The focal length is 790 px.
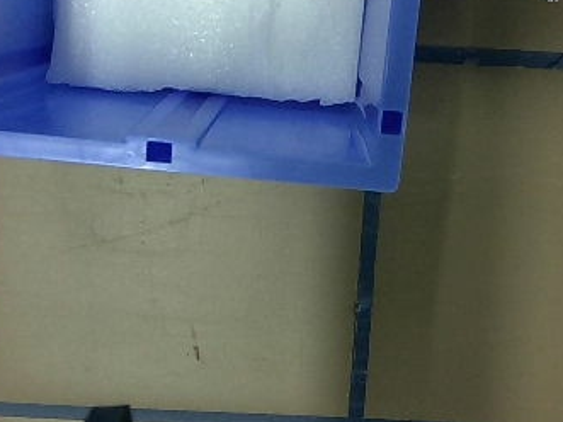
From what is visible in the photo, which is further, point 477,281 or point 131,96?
point 477,281

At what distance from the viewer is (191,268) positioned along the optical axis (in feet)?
1.600

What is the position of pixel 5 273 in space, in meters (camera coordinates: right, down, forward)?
(-0.167, 0.037, 0.491)

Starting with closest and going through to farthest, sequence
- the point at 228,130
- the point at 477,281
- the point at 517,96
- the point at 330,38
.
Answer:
the point at 228,130
the point at 330,38
the point at 517,96
the point at 477,281

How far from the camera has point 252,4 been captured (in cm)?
41.2

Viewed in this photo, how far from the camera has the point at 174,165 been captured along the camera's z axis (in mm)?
328

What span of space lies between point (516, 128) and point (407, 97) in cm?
16.7

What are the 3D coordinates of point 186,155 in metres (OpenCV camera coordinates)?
(-0.039, -0.023, 0.328)

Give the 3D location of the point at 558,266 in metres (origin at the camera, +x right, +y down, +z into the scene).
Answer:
(0.170, 0.034, 0.484)

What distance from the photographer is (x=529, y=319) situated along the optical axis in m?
0.493

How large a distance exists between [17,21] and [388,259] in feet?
0.822

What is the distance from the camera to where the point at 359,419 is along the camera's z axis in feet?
1.686

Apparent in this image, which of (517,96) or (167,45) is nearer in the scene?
(167,45)

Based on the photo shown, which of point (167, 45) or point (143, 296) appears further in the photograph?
point (143, 296)

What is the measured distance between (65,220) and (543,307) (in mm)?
297

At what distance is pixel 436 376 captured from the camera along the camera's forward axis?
1.657 feet

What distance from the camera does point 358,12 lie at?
412 mm

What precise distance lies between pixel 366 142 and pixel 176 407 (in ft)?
0.816

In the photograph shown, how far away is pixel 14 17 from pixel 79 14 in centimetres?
4.1

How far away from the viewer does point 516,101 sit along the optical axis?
0.456 m

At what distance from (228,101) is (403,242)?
0.140 meters

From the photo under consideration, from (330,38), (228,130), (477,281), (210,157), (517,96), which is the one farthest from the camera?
(477,281)

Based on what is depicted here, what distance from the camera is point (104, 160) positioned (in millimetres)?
328
